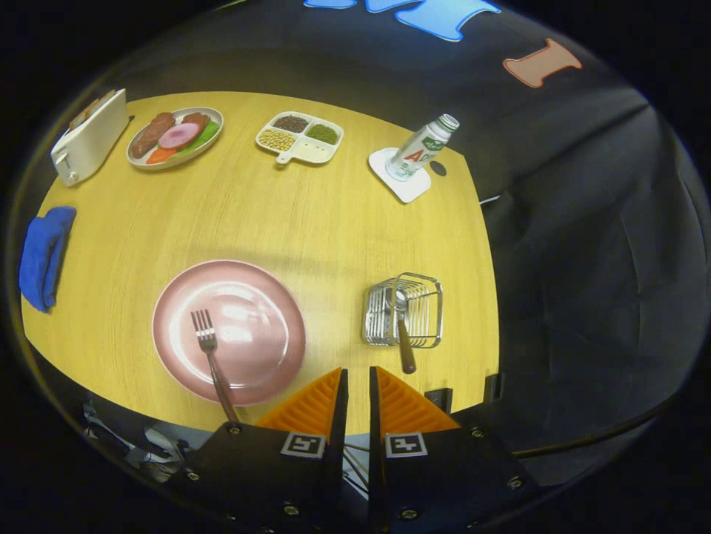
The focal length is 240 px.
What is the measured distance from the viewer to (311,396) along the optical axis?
4.02 inches

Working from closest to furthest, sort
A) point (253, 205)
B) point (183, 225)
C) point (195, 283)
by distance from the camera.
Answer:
1. point (195, 283)
2. point (183, 225)
3. point (253, 205)

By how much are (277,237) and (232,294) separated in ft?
0.391

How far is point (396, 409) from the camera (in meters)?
0.090

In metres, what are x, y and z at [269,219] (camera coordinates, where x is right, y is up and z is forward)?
(-0.133, 0.086, 0.355)

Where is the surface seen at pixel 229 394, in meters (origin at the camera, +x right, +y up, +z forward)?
(-0.160, -0.179, 0.232)

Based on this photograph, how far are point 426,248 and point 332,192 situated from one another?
218 mm

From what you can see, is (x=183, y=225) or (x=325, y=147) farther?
(x=325, y=147)

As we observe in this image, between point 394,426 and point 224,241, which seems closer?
point 394,426

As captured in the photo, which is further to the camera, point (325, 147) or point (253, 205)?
point (325, 147)

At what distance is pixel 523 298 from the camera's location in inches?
27.00

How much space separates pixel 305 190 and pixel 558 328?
845mm

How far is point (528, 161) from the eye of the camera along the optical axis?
60.0 cm

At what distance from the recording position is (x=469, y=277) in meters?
0.487

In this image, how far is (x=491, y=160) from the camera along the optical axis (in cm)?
66.7

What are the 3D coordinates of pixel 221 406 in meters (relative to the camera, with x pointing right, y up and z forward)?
(-0.179, -0.205, 0.230)

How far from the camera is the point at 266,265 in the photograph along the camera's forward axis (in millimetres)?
328

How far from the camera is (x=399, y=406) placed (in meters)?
0.092

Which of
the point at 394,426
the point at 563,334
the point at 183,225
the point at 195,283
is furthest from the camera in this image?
the point at 563,334

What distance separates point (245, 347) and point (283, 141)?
415 mm

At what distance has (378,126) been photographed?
586 millimetres

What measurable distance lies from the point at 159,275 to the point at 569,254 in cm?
96.8

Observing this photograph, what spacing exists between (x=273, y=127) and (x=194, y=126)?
0.171m
